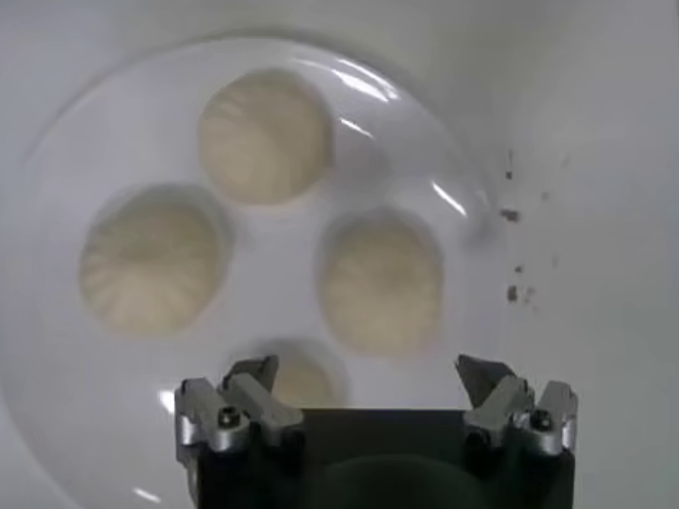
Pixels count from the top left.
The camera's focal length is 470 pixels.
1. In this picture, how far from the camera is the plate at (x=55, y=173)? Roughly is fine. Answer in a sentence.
The picture puts the plate at (x=55, y=173) at a depth of 279 millimeters.
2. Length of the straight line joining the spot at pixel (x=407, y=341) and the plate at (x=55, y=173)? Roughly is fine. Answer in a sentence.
Taking depth into account, the spot at pixel (x=407, y=341) and the plate at (x=55, y=173) are 237 millimeters apart.
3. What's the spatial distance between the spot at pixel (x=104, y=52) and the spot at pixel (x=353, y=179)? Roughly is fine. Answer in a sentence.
The spot at pixel (x=104, y=52) and the spot at pixel (x=353, y=179) are 182 millimeters apart.
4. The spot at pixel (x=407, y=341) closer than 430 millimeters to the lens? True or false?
True
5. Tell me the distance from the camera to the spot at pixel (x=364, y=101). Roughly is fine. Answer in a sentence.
The distance from the camera to the spot at pixel (x=364, y=101) comes out to 294 millimeters.
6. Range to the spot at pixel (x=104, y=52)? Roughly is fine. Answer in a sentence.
The picture puts the spot at pixel (x=104, y=52) at a depth of 308 millimeters.
